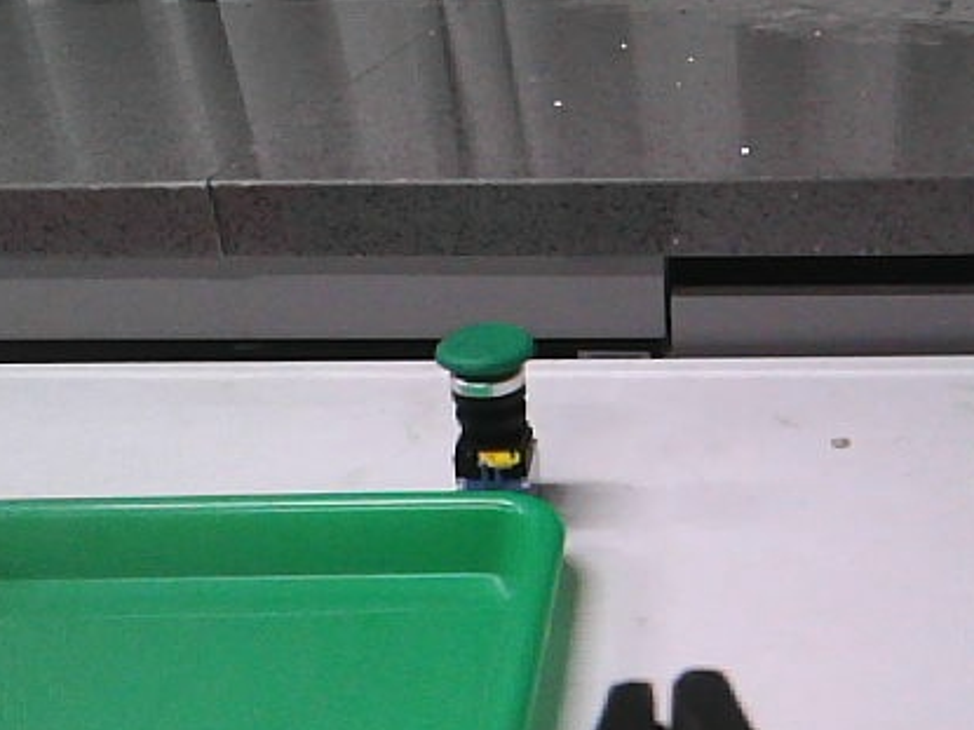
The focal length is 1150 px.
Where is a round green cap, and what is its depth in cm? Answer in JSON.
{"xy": [482, 353], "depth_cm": 43.7}
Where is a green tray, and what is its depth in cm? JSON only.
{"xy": [221, 728], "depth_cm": 37.3}
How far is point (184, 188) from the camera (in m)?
0.572
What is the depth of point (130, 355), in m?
0.635
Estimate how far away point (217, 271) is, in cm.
60.6
